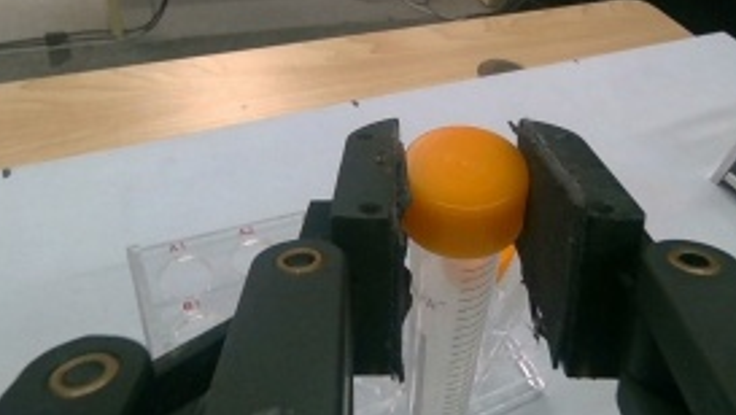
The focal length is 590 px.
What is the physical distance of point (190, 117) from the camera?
14.97 inches

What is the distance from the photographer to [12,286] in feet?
0.868

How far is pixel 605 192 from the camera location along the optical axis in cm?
8.1

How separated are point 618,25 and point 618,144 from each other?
0.221m

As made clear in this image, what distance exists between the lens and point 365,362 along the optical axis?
86mm

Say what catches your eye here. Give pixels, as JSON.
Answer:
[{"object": "clear graduated tube", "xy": [448, 335]}, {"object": "clear plastic rack", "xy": [179, 273]}]

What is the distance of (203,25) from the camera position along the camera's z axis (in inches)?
62.46

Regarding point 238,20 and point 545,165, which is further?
point 238,20

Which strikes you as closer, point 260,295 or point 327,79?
point 260,295

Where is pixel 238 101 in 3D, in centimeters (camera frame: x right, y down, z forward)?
(-8.7, -7.3, 39.7)

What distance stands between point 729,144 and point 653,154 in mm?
70

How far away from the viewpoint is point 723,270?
69 mm

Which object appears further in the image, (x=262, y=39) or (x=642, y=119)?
(x=262, y=39)

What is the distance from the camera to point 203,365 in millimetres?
71

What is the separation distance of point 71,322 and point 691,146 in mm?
397

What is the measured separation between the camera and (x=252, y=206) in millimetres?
313

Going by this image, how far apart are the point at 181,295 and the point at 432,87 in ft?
0.864

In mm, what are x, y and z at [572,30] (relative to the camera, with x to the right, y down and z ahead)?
(193, -166, 530)
